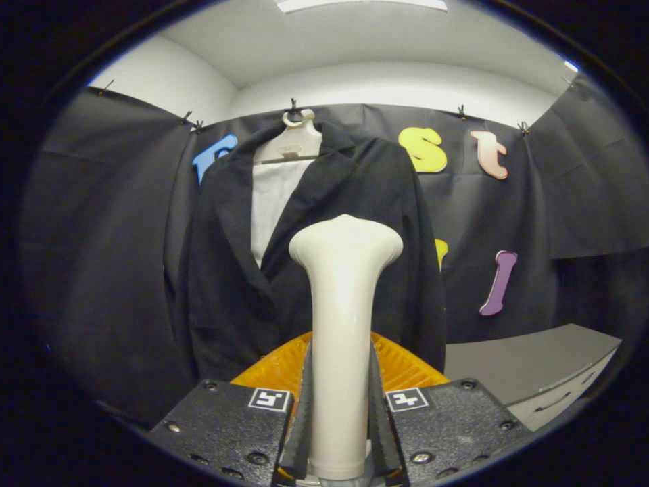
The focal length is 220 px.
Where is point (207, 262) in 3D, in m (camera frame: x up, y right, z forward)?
(-0.034, -0.188, 0.313)

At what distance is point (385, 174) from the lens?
0.299 meters

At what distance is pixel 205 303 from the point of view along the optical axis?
30.0cm

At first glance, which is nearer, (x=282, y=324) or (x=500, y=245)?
(x=282, y=324)

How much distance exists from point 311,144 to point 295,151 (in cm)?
3.1

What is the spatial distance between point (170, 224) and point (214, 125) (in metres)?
0.660

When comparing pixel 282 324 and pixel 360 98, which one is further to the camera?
pixel 360 98

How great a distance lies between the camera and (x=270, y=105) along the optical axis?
1.222 meters

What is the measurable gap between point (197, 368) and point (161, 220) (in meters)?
0.747

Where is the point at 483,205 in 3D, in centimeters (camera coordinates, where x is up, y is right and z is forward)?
(17.1, 60.2, 66.1)

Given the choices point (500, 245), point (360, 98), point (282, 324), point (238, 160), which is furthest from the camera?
point (360, 98)

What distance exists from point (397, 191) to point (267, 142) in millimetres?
255

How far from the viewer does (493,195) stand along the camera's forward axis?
65.4 cm

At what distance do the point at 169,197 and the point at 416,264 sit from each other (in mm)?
1014

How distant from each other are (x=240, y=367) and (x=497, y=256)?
91.1cm

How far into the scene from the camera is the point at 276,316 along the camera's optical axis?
27.6 cm

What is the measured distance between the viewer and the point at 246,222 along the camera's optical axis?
0.315m

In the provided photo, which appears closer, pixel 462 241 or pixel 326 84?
pixel 462 241

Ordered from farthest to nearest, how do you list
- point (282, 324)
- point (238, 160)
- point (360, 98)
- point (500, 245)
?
point (360, 98) > point (500, 245) > point (238, 160) > point (282, 324)

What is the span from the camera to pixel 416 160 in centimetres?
72.3

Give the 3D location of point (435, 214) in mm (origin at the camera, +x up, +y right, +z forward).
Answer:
(120, 385, 683)

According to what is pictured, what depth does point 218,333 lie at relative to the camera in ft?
0.930

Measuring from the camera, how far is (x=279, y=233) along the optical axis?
28.9 centimetres
